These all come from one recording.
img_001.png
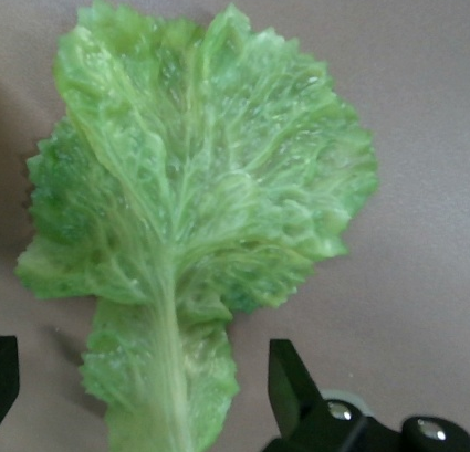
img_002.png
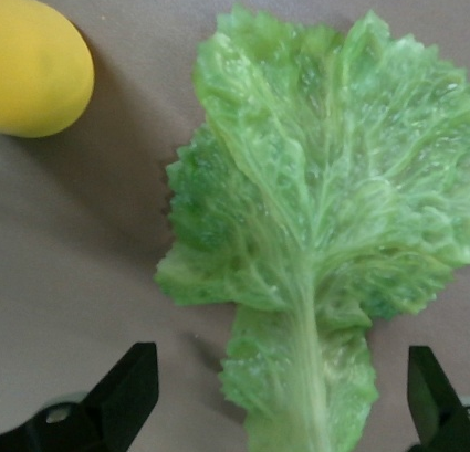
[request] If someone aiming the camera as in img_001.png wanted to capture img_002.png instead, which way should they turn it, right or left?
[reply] left
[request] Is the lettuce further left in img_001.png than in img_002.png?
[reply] yes
